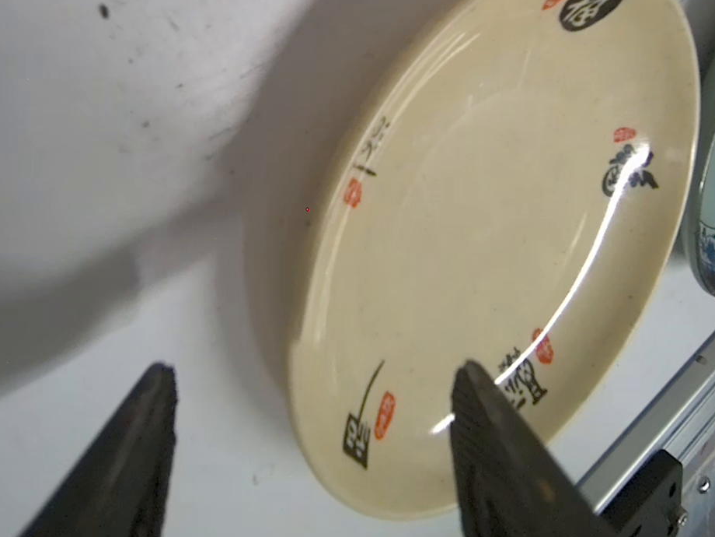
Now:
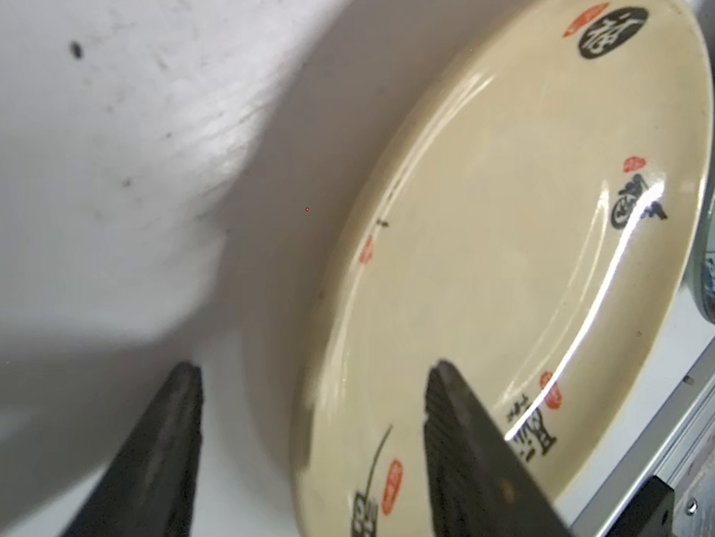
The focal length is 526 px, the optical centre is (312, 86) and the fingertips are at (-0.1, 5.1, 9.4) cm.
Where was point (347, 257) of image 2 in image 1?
[332, 196]
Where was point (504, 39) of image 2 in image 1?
[472, 7]
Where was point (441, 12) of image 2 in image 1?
out of view
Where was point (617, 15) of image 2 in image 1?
out of view
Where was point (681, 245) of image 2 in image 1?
[671, 214]
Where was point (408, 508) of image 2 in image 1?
[400, 437]
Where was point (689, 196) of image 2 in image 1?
[678, 166]
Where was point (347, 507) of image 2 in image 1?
[339, 425]
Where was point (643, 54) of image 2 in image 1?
[625, 28]
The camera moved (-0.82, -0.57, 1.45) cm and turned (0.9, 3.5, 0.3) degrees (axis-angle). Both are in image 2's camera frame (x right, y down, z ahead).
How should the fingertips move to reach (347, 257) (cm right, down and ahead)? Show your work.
Match in image 1: (332, 196)
Lens distortion: small
Corrected for the turn = (332, 196) rotated by (-0.9, -3.5, -0.3) degrees = (300, 205)
Shift in y = 205 - 257 = -52 px
Pixels from centre = 205 - 86 = 119 px
Depth = (focal length * move down - pixels from centre * move ahead) / shift = (526 * (-0.57) - 119 * 1.45) / (-52) = (-299.82 - 172.55) / (-52) = -472.37 / (-52) = 9.1 cm
Right of the camera ~ 0.6 cm
Down from the camera ~ 2.8 cm
From the fingertips = (right, down, depth) - fingertips = (0.6, 2.8, 9.1) - (-0.1, 5.1, 9.4) = (0.7, -2.3, -0.3) cm
Would closing now pinch that exact spot? no
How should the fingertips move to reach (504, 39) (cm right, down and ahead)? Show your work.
Match in image 1: (472, 7)
Lens distortion: small
Corrected for the turn = (472, 7) rotated by (-0.9, -3.5, -0.3) degrees = (437, 16)
Shift in x = 437 - 504 = -67 px
Pixels from centre = 437 - 312 = 125 px
Depth = (focal length * move right - pixels from centre * move ahead) / shift = (526 * (-0.82) - 125 * 1.45) / (-67) = (-431.32 - 181.25) / (-67) = -612.57 / (-67) = 9.1 cm
Right of the camera = (x - centre x) * depth / focal length = (504 - 312) * 9.1 / 526 = 3.3 cm
Down from the camera = (y - centre y) * depth / focal length = (39 - 86) * 9.1 / 526 = -0.8 cm
From the fingertips = (right, down, depth) - fingertips = (3.3, -0.8, 9.1) - (-0.1, 5.1, 9.4) = (3.4, -5.9, -0.3) cm
Would closing now pinch that exact spot? no
